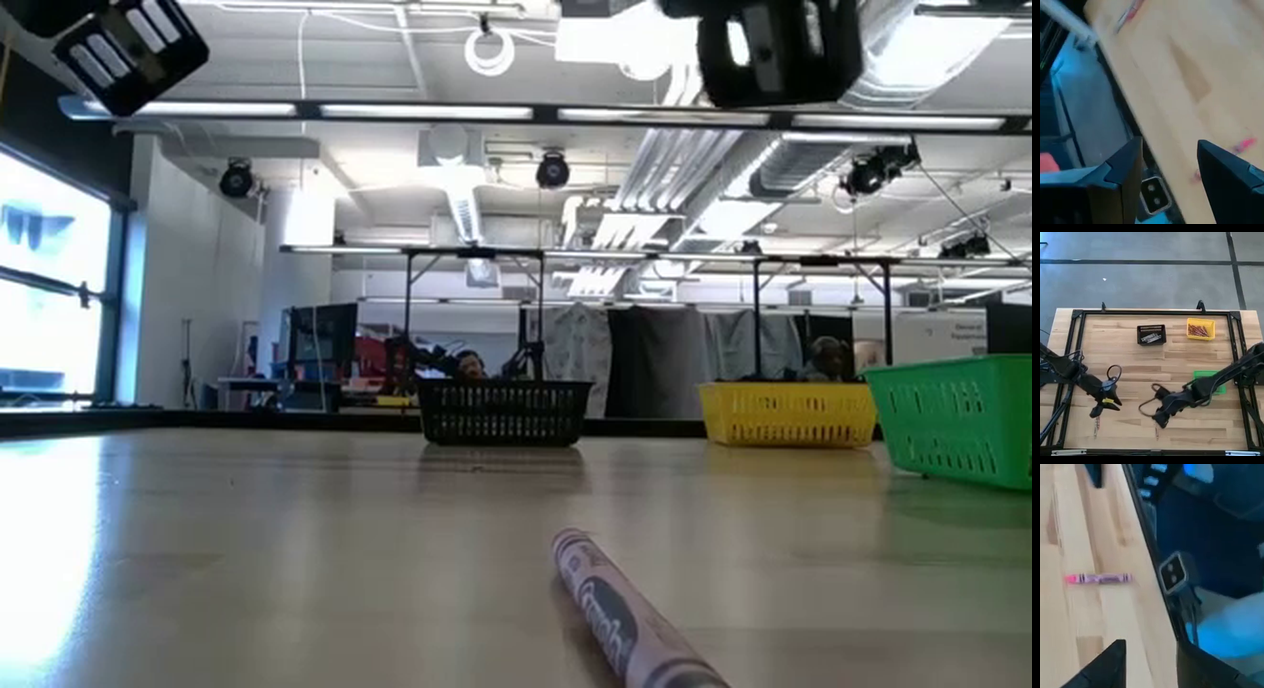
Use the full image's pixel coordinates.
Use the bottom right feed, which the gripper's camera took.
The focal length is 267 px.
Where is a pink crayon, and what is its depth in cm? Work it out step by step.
Position in the image: (1101, 579)
Opposite edges: (1064, 578), (1131, 578)
Apparent size = 1131 - 1064 = 67 px
Actual size: about 9.0 cm
Distance from the camera = focal length * actual size / apparent size = 267 * 9.0 / 67 = 35.9 cm
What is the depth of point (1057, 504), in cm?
37.5
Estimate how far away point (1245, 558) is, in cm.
110.4
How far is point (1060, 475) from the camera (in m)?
0.407
